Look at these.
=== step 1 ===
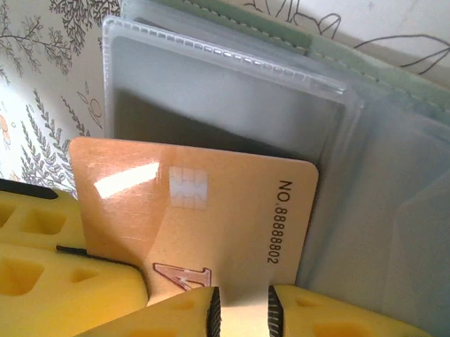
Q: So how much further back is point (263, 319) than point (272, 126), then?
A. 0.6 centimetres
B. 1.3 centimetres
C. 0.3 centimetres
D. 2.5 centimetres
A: D
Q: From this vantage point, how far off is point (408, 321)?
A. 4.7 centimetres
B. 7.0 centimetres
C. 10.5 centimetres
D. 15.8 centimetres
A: B
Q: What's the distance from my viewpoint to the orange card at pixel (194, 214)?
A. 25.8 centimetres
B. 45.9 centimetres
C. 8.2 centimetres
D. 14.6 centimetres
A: C
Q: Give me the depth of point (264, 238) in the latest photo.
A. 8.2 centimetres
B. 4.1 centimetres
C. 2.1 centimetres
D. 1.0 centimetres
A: A
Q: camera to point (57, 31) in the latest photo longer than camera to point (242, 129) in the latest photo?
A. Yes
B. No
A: A
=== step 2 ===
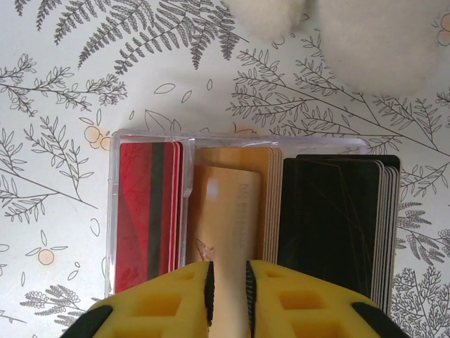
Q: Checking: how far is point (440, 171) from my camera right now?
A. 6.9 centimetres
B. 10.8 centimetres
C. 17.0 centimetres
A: C
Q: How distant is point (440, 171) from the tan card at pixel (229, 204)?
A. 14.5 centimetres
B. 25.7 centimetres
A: A
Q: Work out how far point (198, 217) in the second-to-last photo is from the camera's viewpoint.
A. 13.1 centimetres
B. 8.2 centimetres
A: B
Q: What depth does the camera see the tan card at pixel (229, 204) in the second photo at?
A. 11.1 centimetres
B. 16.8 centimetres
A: A
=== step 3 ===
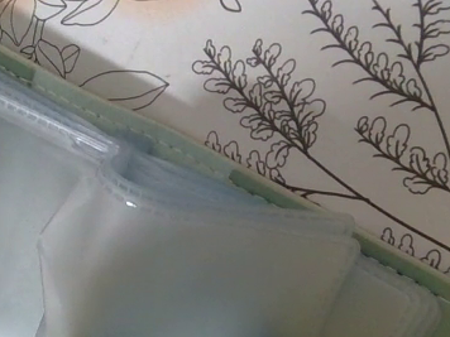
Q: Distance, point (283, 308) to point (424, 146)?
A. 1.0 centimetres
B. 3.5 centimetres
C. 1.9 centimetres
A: B
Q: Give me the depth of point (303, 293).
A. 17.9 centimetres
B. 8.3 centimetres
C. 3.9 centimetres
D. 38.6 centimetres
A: B
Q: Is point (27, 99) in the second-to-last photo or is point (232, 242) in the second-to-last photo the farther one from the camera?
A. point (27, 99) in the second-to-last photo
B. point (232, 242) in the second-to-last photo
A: A
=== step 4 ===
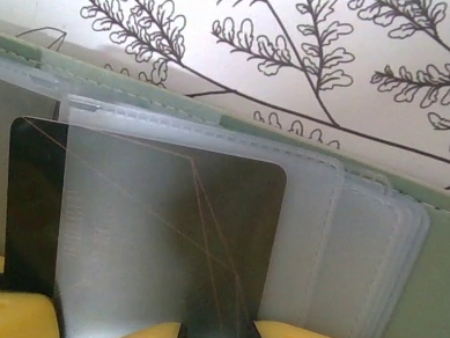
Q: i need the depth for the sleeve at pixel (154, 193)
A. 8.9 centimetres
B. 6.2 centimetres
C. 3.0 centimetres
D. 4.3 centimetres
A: A
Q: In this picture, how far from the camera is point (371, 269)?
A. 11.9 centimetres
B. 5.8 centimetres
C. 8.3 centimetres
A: C
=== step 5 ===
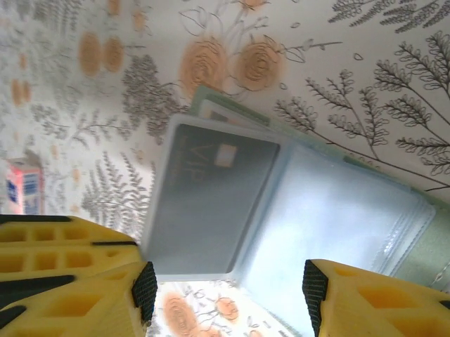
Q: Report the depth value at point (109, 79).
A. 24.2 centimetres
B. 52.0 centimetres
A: A
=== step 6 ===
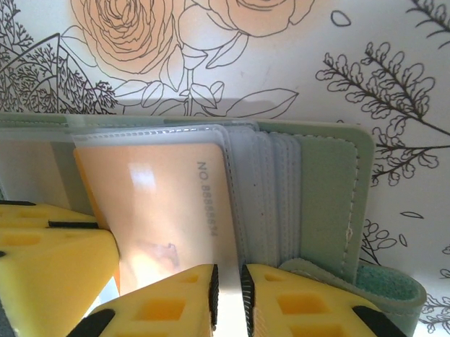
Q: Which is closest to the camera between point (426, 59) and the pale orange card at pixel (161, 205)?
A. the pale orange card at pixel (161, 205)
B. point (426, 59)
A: B
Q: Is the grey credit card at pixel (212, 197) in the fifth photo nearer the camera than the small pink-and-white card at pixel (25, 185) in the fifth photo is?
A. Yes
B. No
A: A
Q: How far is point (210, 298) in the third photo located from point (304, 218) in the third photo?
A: 2.1 centimetres
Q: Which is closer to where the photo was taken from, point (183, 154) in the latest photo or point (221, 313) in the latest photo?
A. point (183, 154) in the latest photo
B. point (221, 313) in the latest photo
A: A
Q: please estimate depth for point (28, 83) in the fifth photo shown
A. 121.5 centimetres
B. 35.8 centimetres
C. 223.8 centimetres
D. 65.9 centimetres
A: B
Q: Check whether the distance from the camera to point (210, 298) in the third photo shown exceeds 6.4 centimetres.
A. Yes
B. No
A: A
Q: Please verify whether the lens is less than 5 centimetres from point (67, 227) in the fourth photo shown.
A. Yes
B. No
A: B
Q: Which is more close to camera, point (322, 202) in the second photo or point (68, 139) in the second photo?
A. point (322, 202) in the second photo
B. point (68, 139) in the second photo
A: A
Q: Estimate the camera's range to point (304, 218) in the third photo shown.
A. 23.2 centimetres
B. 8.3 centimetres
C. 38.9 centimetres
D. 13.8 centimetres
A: B
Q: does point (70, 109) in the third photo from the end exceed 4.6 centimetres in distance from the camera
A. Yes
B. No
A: A
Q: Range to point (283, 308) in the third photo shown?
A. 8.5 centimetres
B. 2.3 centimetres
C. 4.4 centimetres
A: A
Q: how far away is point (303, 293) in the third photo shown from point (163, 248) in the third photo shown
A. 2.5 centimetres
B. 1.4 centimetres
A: A
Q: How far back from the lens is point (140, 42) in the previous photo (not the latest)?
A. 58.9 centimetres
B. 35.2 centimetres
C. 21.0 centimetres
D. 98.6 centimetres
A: C
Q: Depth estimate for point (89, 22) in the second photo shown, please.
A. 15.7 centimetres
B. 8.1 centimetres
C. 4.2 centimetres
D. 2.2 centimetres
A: A
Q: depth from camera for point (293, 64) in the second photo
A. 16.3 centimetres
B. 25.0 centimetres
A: A
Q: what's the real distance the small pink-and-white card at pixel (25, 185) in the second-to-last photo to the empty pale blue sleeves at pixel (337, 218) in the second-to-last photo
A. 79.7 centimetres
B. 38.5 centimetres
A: B
